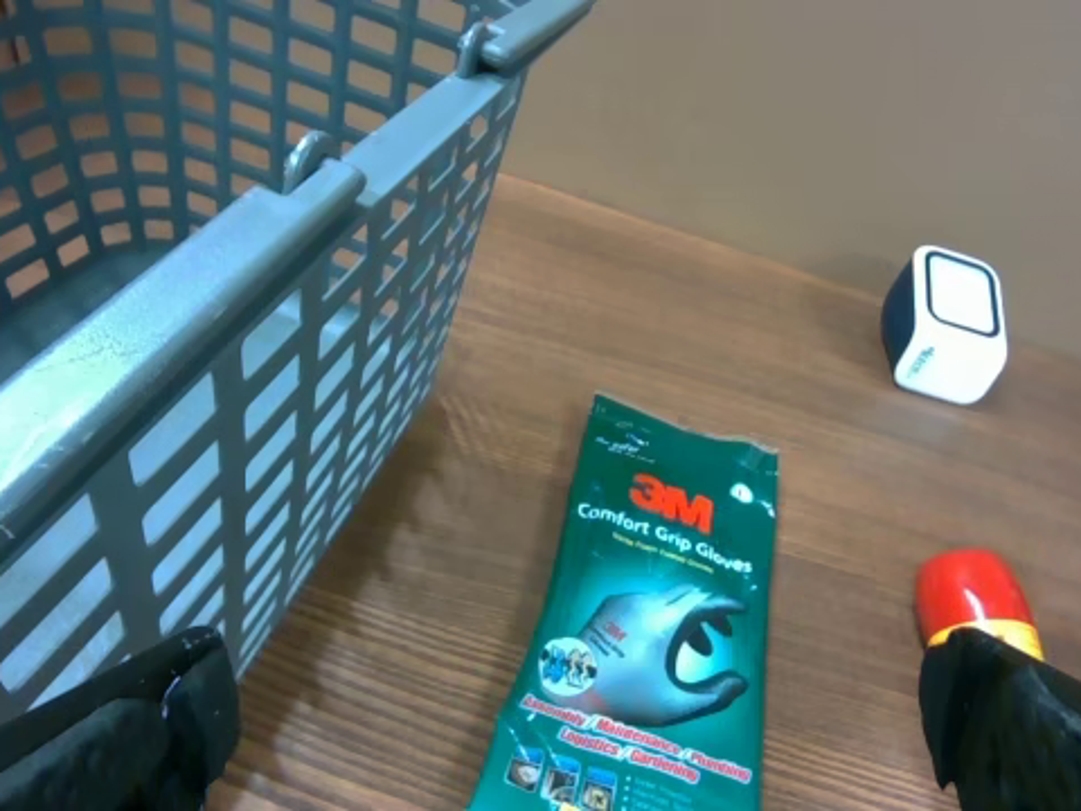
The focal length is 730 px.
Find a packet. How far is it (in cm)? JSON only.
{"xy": [629, 719], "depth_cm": 35.7}
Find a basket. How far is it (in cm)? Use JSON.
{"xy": [165, 278], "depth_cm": 11.4}
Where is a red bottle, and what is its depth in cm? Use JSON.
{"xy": [971, 595], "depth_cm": 43.4}
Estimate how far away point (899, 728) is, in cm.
41.4
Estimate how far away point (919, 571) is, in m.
0.505
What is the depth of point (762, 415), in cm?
57.6
